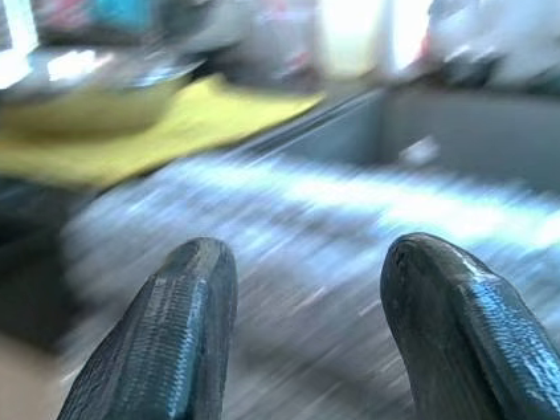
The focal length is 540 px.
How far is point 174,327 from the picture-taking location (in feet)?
0.214

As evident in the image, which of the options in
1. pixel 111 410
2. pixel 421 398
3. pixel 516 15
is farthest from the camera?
pixel 516 15

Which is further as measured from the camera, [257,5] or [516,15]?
[257,5]

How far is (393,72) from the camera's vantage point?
648 millimetres

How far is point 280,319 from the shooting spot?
0.180m

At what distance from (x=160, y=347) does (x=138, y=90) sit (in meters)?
0.361

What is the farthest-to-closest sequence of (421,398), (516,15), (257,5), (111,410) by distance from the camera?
(257,5) > (516,15) > (421,398) > (111,410)

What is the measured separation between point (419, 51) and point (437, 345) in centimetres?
61.0

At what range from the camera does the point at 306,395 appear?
0.570 feet

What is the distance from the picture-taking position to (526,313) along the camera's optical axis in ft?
0.222

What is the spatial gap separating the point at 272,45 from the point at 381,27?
16.4cm

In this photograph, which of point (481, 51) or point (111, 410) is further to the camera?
point (481, 51)

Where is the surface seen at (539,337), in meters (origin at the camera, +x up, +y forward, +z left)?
(-0.015, 0.063, -0.031)

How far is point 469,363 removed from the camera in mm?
65

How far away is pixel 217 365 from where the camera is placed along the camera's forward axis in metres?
0.075

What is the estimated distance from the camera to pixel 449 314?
71mm

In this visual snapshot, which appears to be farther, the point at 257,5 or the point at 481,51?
the point at 257,5

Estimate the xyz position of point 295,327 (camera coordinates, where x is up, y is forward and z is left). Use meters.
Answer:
(-0.040, 0.177, -0.005)

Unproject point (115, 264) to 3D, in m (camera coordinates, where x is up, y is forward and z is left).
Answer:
(-0.024, 0.232, 0.072)

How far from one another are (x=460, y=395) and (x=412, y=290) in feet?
0.077

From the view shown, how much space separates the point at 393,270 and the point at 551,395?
4.4cm

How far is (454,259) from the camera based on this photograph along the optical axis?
0.268 ft

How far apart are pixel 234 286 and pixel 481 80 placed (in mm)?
603
